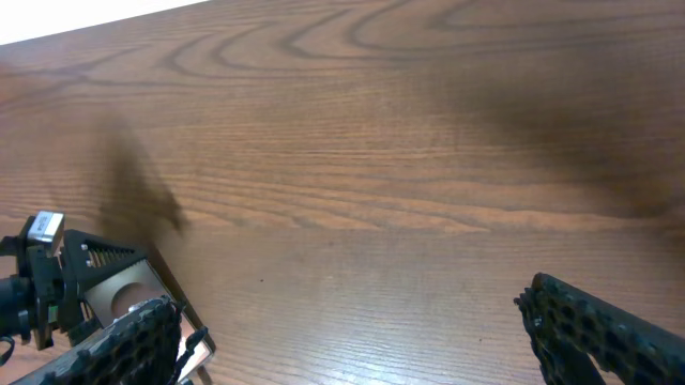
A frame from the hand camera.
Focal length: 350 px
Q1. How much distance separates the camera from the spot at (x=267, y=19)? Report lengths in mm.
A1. 490 millimeters

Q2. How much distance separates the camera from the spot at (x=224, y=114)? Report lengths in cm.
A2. 47.1 centimeters

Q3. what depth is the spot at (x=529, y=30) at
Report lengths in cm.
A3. 37.4 centimeters

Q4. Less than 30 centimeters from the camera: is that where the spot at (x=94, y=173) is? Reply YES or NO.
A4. NO

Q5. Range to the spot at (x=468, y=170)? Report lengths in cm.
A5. 35.7 centimeters

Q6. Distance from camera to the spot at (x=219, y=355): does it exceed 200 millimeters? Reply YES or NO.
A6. YES

